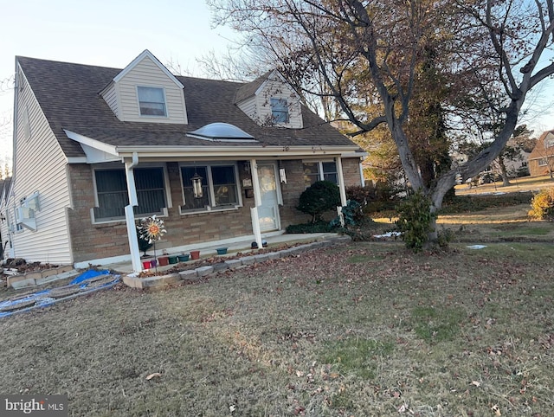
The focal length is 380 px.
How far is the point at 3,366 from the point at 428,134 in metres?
16.1

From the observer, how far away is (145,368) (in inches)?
132

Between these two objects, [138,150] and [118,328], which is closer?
[118,328]

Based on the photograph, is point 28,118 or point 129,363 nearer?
point 129,363

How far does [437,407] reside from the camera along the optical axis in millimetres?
2484

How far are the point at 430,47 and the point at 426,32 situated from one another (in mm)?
683

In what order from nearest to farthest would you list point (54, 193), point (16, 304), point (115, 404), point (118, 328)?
point (115, 404) → point (118, 328) → point (16, 304) → point (54, 193)

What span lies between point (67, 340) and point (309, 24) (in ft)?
22.2

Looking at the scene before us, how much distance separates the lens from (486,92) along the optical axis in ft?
31.2

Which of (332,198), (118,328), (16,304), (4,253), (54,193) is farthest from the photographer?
(4,253)

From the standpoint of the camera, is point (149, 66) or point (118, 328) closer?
point (118, 328)

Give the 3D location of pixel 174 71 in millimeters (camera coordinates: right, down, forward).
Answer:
(-6348, -8490, 23375)

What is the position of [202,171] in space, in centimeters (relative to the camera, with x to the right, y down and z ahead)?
(-215, -106, 1087)

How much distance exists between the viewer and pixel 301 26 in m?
7.69

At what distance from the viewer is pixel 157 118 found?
420 inches

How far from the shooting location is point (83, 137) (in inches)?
326

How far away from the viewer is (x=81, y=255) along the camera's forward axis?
29.2 feet

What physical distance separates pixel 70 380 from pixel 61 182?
7.42 metres

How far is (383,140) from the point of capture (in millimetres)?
17891

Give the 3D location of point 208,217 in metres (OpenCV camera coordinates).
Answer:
(-1.97, 0.26, 10.81)

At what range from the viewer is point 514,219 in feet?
38.6

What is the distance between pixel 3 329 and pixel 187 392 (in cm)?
362

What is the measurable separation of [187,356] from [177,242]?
22.6 ft
